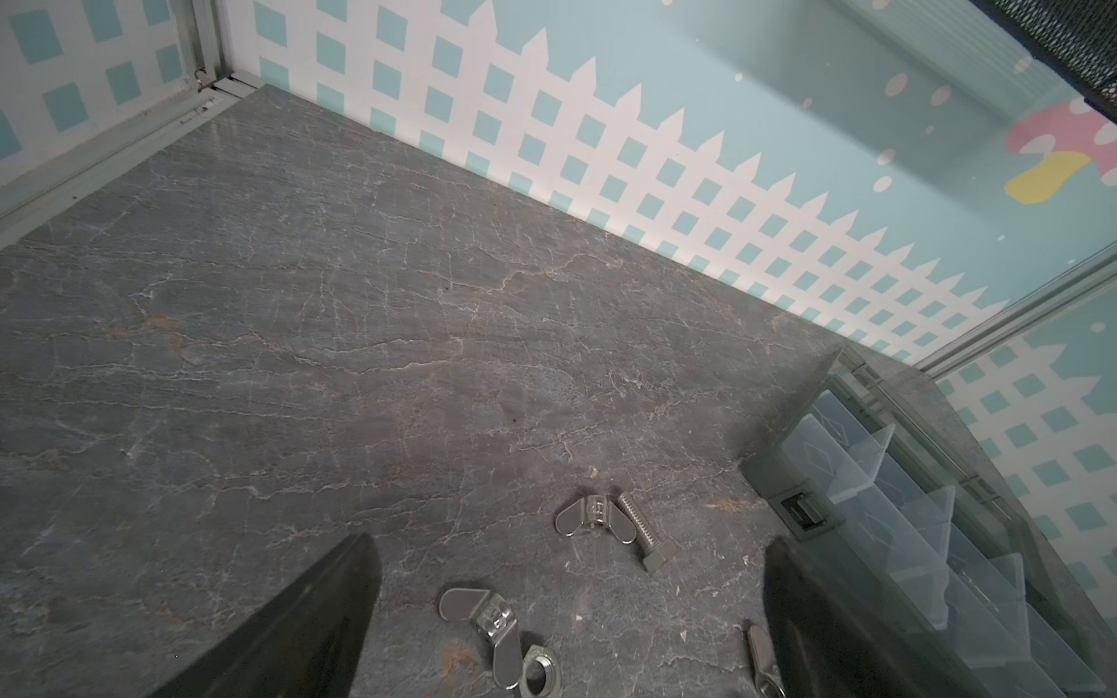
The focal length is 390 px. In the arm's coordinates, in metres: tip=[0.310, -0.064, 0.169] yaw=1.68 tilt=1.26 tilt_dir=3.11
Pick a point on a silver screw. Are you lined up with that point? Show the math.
Silver screw: at (661, 548)
Spot straight below the gripper: (434, 657)
Error right in the picture ≈ 0.137 m
Error up in the picture ≈ 0.058 m
Picture right, in the arm's axes = (cos(yaw), sin(yaw)) = (cos(1.68), sin(1.68)) = (-0.109, 0.994)
Picture up, in the arm's axes = (-sin(yaw), cos(yaw)) = (-0.994, -0.109)
Move = error right · picture right + error up · picture up = 0.137 · (-0.109, 0.994) + 0.058 · (-0.994, -0.109) = (-0.073, 0.130) m
New position = tip + move = (0.310, -0.064) + (-0.073, 0.130) = (0.237, 0.066) m
Distance to move = √((-0.073)² + 0.130²) = 0.149 m
Lined up (within 0.02 m)? 0.149 ≥ 0.02, so no
